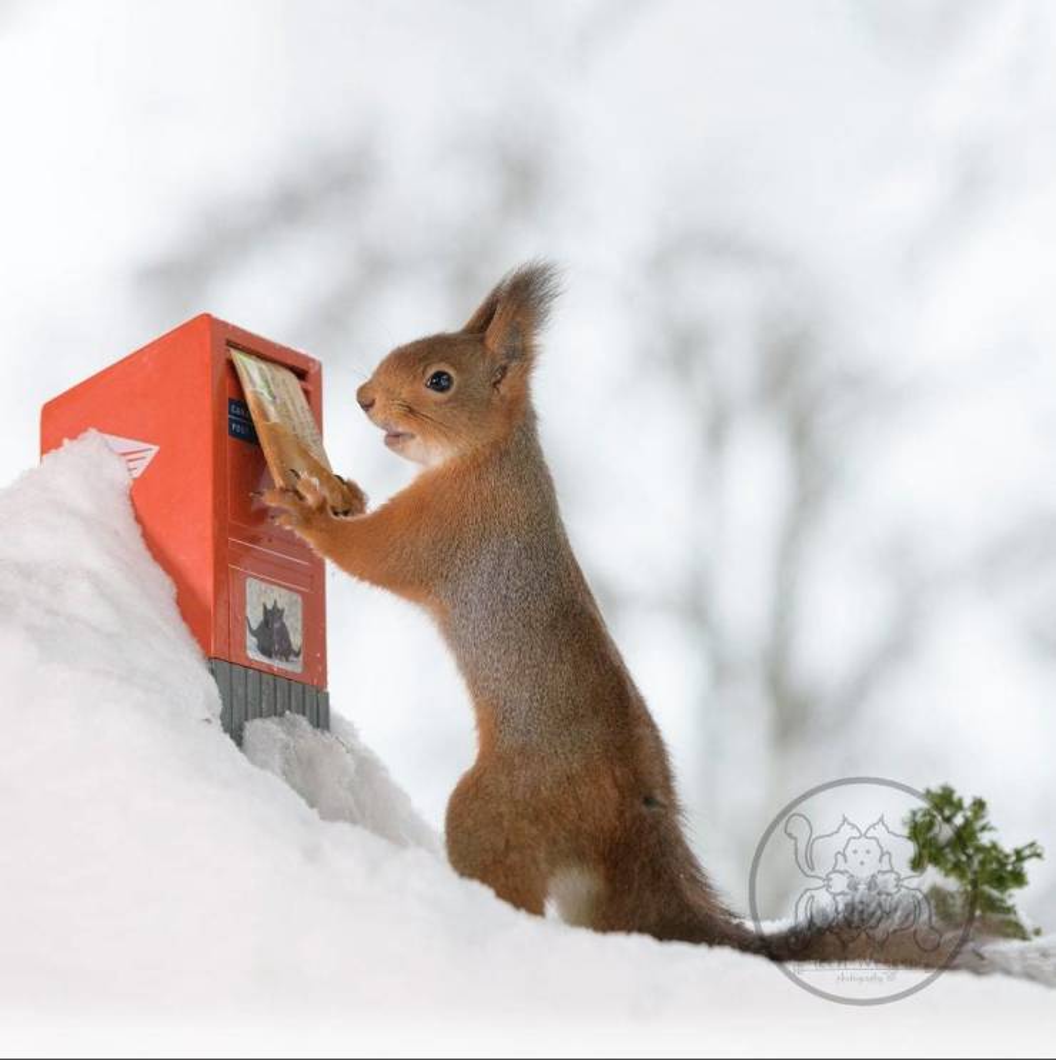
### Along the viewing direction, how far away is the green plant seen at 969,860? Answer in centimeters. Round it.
The depth is 70 centimeters.

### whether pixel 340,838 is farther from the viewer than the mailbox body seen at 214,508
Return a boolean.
False

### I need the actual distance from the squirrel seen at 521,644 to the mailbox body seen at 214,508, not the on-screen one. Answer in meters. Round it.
~0.12 meters

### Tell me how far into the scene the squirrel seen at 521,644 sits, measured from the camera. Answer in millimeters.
Close to 781 millimeters.

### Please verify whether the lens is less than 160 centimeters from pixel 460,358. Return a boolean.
True

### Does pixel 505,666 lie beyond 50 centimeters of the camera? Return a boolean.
True

